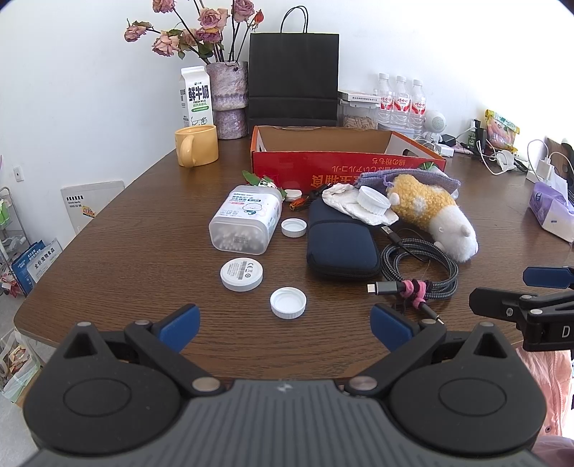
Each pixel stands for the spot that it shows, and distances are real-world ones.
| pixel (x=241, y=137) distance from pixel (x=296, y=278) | 0.630 metres |
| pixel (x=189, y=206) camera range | 0.386 metres |
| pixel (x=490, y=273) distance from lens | 0.252 metres |
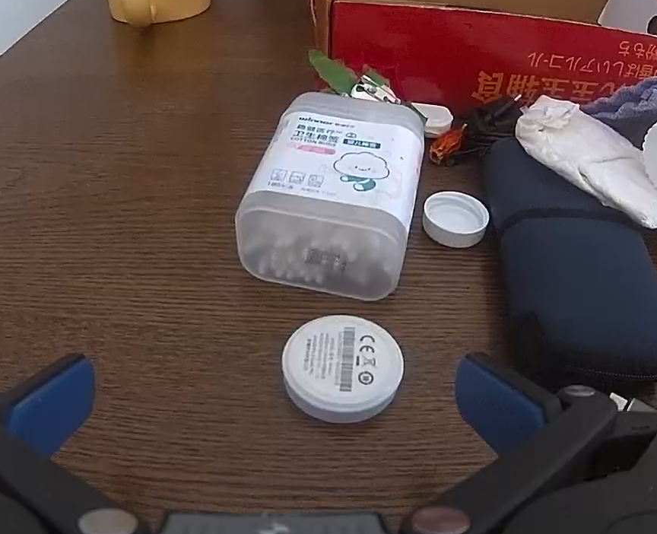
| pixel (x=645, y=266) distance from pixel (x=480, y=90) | 0.156 metres |
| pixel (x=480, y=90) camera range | 0.315 metres |
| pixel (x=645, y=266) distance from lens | 0.206 metres |
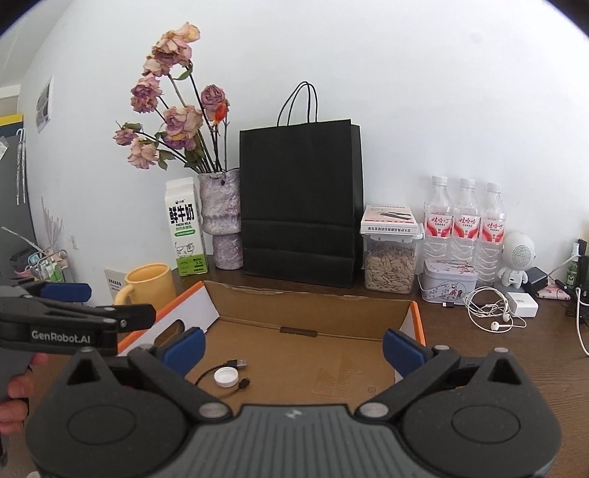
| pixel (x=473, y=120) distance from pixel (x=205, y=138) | 0.625 metres |
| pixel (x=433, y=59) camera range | 0.401 metres |
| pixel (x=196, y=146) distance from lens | 0.523 metres |
